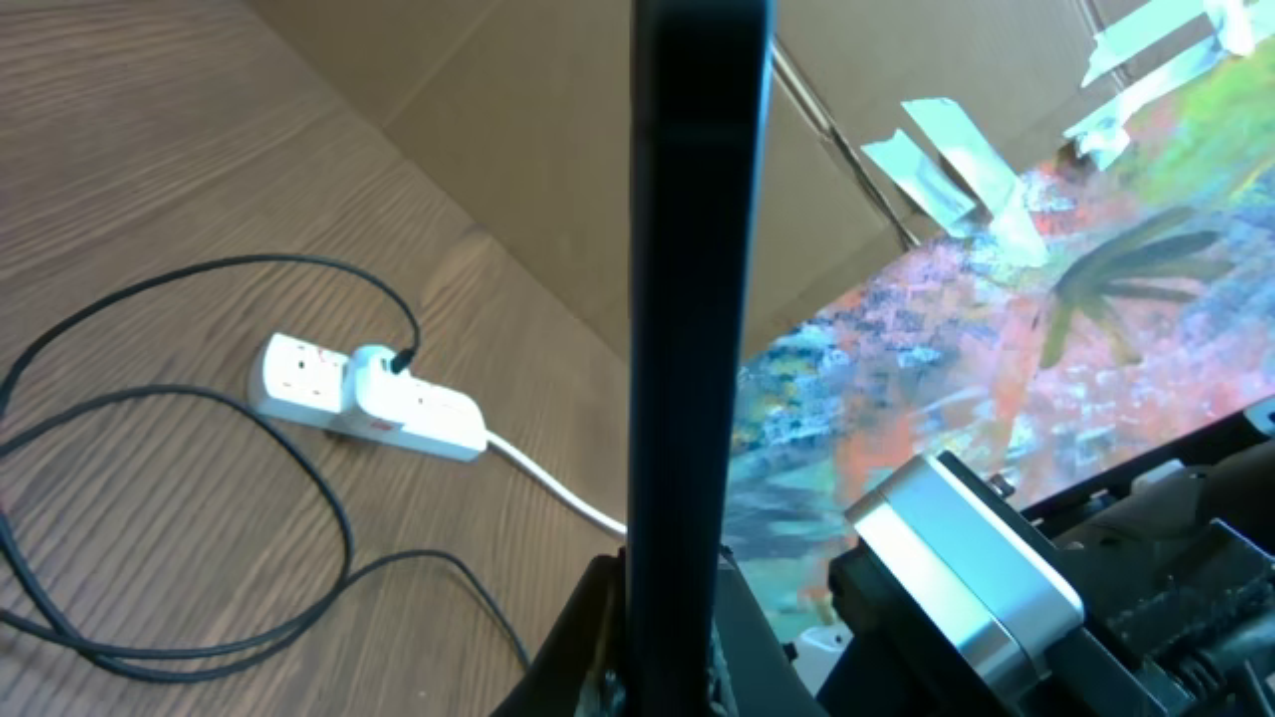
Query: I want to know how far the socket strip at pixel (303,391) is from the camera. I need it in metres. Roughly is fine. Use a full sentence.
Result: Along the camera's viewing axis, the socket strip at pixel (303,391) is 0.48 m out.
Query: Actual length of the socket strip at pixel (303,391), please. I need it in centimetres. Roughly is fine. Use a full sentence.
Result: Tip to tip, the socket strip at pixel (303,391) measures about 21 cm.
